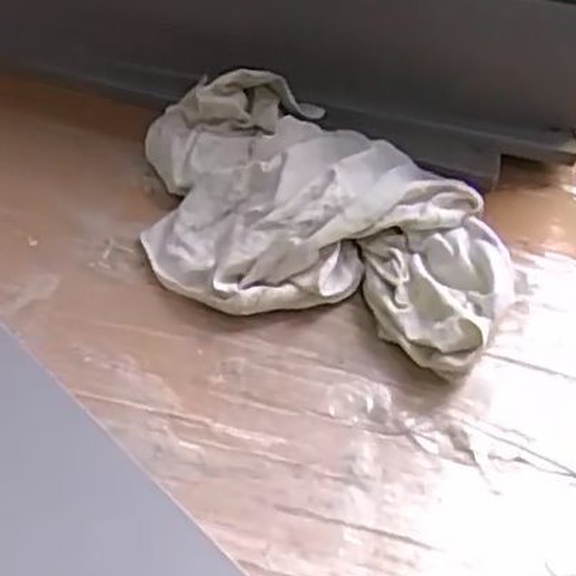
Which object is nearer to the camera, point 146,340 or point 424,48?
point 146,340

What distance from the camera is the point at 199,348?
0.41 meters

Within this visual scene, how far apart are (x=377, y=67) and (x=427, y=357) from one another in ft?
0.71

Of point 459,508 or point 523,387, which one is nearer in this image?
point 459,508

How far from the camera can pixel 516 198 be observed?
21.43 inches

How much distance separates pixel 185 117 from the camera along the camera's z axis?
0.51m

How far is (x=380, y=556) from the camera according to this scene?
0.34 metres

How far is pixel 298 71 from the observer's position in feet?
1.77

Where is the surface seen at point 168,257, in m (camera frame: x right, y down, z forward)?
(-0.068, -0.017, 0.443)

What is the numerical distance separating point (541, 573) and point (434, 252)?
180 mm

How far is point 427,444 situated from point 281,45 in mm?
284

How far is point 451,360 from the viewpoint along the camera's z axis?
1.298ft

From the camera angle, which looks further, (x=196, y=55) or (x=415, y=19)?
(x=196, y=55)

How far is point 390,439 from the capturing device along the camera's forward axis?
38.3 centimetres

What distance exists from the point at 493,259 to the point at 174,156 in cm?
20.0

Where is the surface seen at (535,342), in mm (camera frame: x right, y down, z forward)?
(135, 30, 436)

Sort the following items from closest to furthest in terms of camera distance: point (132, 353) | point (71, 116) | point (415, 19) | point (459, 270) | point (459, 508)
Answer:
point (459, 508) < point (132, 353) < point (459, 270) < point (415, 19) < point (71, 116)

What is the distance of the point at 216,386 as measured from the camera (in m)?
0.39

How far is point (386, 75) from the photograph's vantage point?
0.53 m

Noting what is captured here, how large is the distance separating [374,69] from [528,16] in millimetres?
100

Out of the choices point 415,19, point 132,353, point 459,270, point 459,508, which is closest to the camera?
point 459,508

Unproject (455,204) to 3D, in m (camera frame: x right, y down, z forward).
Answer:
(0.098, -0.049, 0.463)

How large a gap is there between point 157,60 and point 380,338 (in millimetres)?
272
